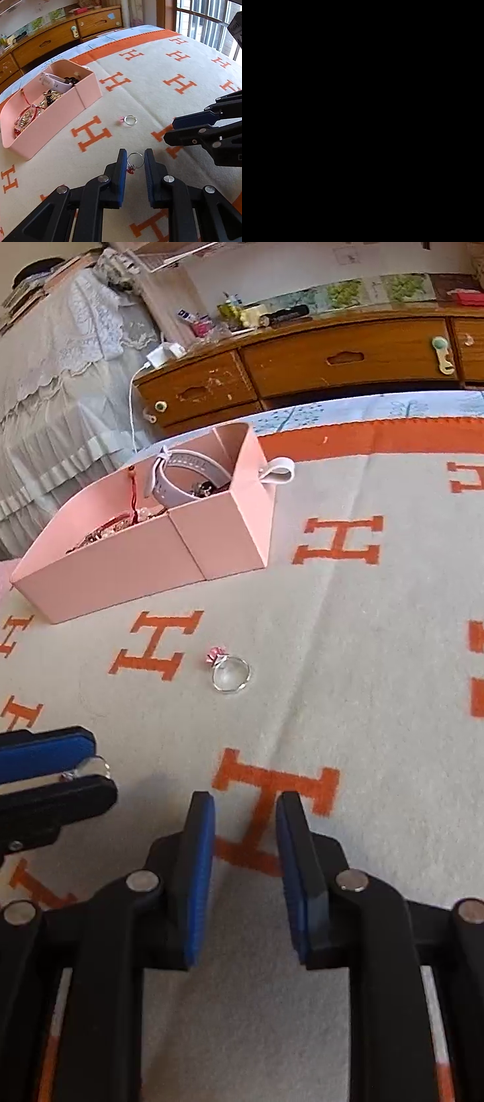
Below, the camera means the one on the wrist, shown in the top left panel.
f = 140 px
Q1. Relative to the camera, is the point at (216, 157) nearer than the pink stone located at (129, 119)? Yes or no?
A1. yes

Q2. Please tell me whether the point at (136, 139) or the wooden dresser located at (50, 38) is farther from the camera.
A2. the wooden dresser located at (50, 38)

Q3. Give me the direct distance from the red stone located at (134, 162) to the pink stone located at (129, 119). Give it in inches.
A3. 2.4 inches

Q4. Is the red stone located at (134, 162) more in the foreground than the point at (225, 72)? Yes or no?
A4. yes

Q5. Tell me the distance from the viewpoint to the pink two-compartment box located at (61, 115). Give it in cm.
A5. 18.3 centimetres

